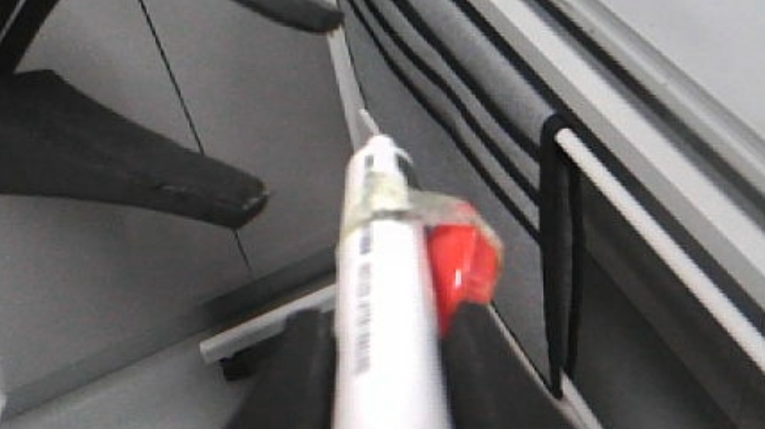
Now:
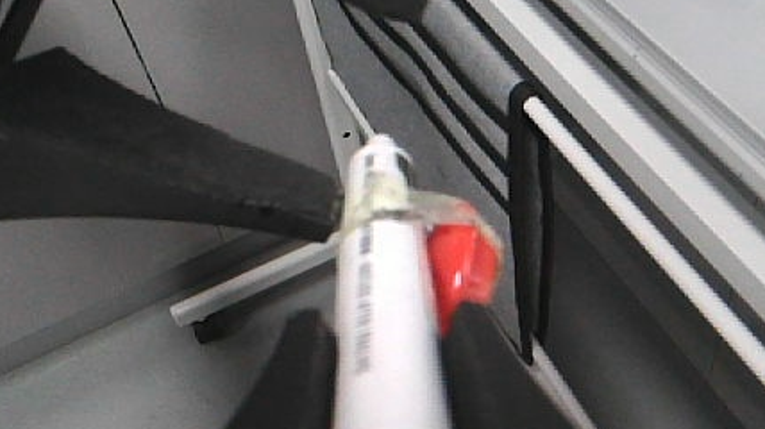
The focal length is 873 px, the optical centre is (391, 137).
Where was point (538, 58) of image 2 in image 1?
[568, 86]
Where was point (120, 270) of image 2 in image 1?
[152, 305]
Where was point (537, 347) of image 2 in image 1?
[566, 381]
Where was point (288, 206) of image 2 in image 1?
moved
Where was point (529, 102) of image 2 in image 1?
[561, 133]
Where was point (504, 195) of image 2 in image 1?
[536, 226]
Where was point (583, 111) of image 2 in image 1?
[615, 140]
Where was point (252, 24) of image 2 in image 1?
[288, 63]
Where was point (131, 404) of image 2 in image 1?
out of view
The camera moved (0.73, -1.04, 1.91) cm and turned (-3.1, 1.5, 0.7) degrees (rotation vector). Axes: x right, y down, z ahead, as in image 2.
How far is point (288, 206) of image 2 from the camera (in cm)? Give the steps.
Same point in image 1: it moved, so can't triangulate
Depth by eye ≈ 15.0 cm
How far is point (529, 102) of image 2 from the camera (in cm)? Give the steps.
Same point in image 1: (561, 133)
Lens distortion: small
With the camera's turn undone = (561, 133) rotated by (3.1, -1.5, -0.7) degrees = (537, 84)
Parallax in y = 84 − 102 = -18 px
Pixels from centre = 84 − 137 = -53 px
Depth = (focal length × move down − pixels from centre × move ahead) ÷ parallax = (873 × (-1.04) − (-53) × 1.91) ÷ (-18) = (-907.92 − (-101.23)) ÷ (-18) = -806.69 ÷ (-18) = 44.8 cm
